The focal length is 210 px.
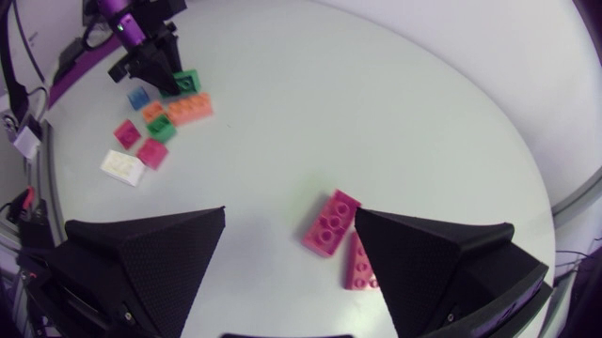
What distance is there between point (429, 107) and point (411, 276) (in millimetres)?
371

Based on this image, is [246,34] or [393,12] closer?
[246,34]

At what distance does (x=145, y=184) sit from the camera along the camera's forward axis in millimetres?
219

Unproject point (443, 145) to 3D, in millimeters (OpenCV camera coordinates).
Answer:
(245, -21, 287)

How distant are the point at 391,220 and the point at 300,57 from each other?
36.8 centimetres

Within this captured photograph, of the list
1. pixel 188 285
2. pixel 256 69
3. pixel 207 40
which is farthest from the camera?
pixel 207 40

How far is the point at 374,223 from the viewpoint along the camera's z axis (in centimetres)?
8.9

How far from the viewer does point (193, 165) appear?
0.239 m

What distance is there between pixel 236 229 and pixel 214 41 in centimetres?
40.4

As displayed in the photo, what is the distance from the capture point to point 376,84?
0.347m

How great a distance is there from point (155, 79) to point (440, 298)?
32.5cm

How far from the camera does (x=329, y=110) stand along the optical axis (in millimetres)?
301

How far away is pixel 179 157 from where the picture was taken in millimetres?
244

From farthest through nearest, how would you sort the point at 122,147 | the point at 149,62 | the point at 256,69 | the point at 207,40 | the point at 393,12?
the point at 393,12 > the point at 207,40 > the point at 256,69 > the point at 122,147 > the point at 149,62

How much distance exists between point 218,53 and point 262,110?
195mm

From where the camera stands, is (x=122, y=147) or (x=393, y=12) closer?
(x=122, y=147)

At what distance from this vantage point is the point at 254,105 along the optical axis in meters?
0.296

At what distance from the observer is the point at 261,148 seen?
258mm

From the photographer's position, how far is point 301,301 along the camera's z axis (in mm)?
170

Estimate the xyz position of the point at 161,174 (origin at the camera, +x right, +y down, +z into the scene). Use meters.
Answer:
(-0.163, 0.020, 0.229)

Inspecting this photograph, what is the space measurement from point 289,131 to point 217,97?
12.8cm

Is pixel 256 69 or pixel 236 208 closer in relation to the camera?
pixel 236 208

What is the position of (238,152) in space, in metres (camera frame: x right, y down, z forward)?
(-0.066, -0.007, 0.253)
